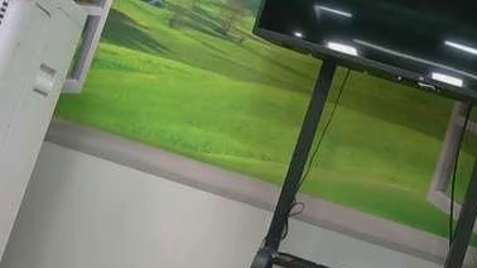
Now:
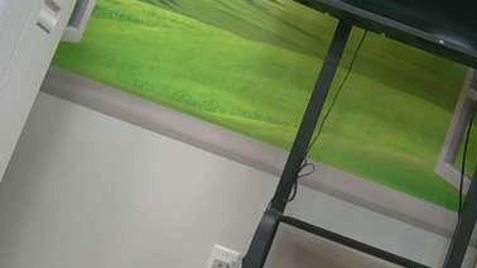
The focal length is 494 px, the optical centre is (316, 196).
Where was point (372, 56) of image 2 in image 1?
[359, 90]
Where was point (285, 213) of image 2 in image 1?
[279, 250]
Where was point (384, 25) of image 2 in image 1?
[365, 65]
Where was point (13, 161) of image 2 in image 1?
[24, 209]
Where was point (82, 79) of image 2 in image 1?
[84, 128]
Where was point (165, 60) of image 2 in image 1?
[161, 105]
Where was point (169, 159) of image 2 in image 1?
[169, 200]
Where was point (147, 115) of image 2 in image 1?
[146, 159]
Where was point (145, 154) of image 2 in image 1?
[146, 197]
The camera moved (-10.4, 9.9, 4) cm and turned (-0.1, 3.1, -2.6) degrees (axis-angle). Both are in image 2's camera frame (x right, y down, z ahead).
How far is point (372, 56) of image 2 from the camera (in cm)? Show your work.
Same point in image 1: (359, 90)
Lens distortion: small
With the camera's turn undone = (359, 90) rotated by (0.1, -3.1, 2.6) degrees = (337, 91)
Disparity in x = 337 - 372 = -35 px
Pixels from centre = 337 - 316 = 21 px
Depth = (focal length × move right - pixels from centre × move ahead) / disparity = (494 × (-10.4) - 21 × 4) / (-35) = (-5137.6 - 84) / (-35) = -5221.6 / (-35) = 149.2 cm
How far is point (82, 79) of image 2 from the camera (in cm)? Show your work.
Same point in image 1: (84, 128)
Lens distortion: small
With the camera's turn undone = (84, 128) rotated by (0.1, -3.1, 2.6) degrees = (54, 114)
Disparity in y = 114 - 79 = 35 px
Pixels from centre = 114 - 196 = -82 px
Depth = (focal length × move down - pixels from centre × move ahead) / disparity = (494 × 9.9 - (-82) × 4) / 35 = (4890.6 - (-328)) / 35 = 5218.6 / 35 = 149.1 cm
